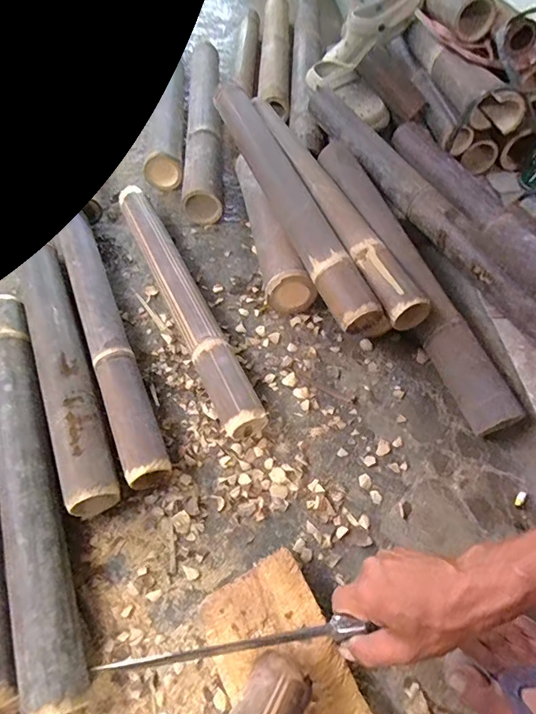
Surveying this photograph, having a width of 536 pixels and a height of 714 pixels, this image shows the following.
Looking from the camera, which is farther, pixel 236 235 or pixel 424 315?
pixel 236 235

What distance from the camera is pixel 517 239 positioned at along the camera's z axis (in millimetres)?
667

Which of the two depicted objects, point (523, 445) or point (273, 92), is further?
point (273, 92)

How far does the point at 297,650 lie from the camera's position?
0.420 m

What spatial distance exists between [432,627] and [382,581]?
0.046m

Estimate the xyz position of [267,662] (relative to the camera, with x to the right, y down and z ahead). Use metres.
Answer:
(-0.001, 0.274, 0.384)

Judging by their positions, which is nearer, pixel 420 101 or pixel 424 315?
pixel 424 315

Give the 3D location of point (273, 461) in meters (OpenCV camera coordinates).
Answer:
(0.008, 0.139, 0.569)

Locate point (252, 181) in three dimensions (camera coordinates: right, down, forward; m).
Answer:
(-0.028, -0.317, 0.772)

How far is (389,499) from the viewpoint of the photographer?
1.775 ft

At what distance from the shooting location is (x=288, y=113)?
3.249 feet

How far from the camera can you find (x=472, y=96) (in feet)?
2.357

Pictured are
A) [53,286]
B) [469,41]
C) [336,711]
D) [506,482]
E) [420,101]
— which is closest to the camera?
[336,711]

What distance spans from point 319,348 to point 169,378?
23.2 centimetres

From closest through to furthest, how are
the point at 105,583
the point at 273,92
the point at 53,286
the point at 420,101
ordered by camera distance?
1. the point at 105,583
2. the point at 53,286
3. the point at 420,101
4. the point at 273,92

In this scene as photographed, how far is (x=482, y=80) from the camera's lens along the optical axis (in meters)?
0.746

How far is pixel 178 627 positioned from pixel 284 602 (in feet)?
0.412

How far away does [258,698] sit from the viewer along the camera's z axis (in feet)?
1.128

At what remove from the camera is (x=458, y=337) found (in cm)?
58.6

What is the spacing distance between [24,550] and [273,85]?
1008mm

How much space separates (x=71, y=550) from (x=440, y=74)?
1.007m

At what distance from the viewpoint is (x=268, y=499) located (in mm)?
542

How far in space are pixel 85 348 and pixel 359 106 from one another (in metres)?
0.688
